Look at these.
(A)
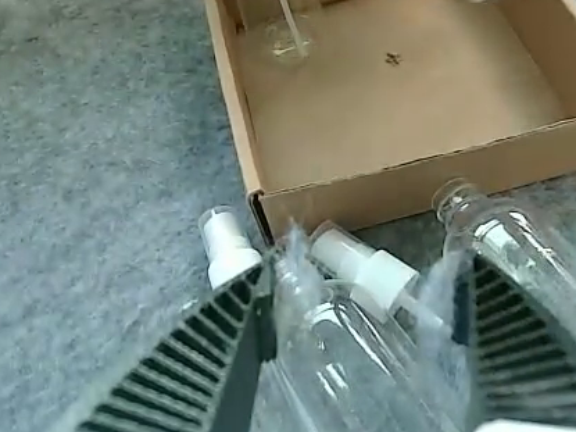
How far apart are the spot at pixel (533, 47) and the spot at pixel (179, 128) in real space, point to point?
The distance is about 7.0 inches.
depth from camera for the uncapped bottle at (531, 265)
Depth: 9.4 inches.
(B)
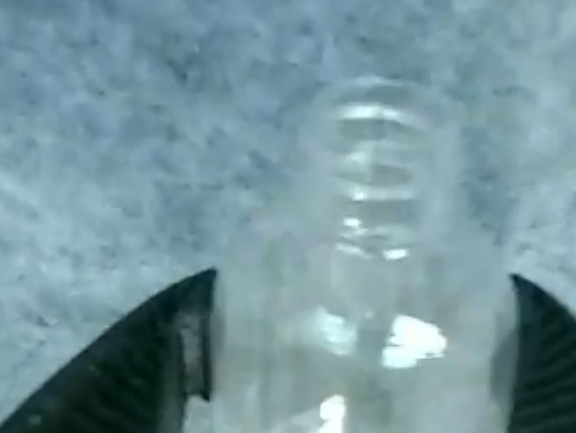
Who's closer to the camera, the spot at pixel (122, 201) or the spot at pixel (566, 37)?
Should be the spot at pixel (566, 37).
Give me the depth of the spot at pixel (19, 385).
About 5.9 inches.
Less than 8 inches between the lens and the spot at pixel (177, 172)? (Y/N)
Y
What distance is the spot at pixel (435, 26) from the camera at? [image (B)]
Around 4.1 inches.
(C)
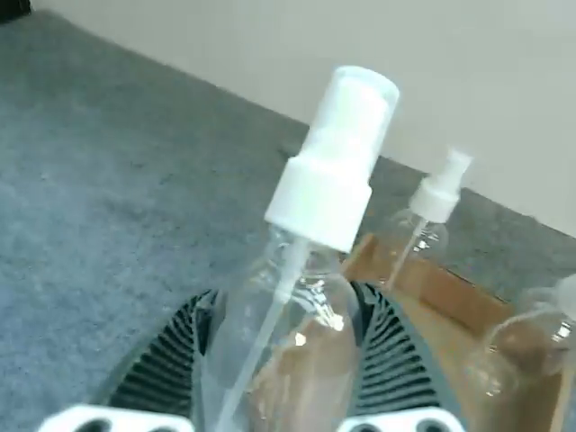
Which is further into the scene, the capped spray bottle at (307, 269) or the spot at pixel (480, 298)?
That's the spot at pixel (480, 298).
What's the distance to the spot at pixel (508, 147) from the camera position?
14.4 inches or so.
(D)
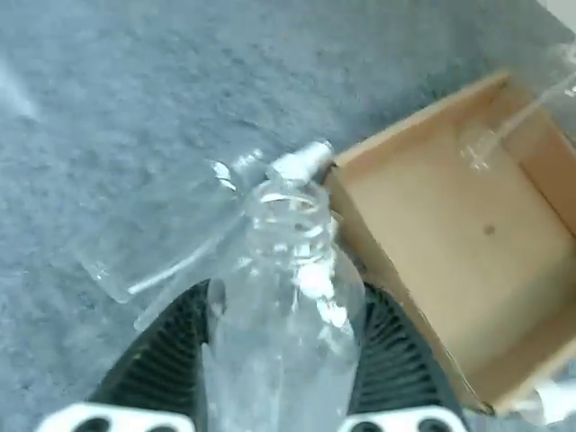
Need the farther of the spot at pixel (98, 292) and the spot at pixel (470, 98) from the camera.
The spot at pixel (470, 98) is the farther one.
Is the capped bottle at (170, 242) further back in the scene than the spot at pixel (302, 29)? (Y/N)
N
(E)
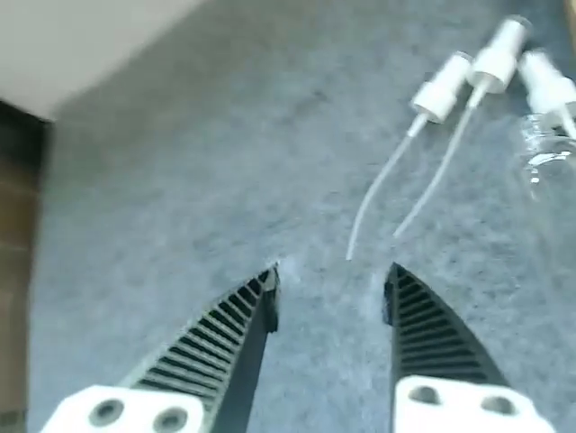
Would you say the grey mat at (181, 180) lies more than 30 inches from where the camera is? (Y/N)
N
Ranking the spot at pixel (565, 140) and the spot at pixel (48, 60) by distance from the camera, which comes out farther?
The spot at pixel (48, 60) sits farther back.
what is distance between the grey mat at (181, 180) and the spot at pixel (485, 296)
Close to 10.0 inches.
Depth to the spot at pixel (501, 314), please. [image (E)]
Its depth is about 8.6 inches.
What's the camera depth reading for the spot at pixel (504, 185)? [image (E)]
Roughly 9.0 inches from the viewpoint.
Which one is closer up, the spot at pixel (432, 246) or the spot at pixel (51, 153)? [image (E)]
The spot at pixel (432, 246) is nearer.
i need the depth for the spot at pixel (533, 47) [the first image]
Depth: 11.6 inches.
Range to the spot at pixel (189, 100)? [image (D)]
The spot at pixel (189, 100) sits about 10.5 inches away.
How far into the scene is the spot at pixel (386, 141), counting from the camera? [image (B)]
It's roughly 4.3 inches from the lens.
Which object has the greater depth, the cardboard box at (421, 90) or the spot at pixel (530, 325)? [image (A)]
the cardboard box at (421, 90)
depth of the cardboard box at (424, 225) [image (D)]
The camera is 10.6 inches from the cardboard box at (424, 225).
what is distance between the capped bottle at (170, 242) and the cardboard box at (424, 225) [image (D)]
Around 6.3 inches, point to point.
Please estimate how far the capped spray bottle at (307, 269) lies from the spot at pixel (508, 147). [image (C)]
Best guess: 13.0 inches.
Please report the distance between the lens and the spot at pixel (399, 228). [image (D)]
It's 10.4 inches away.
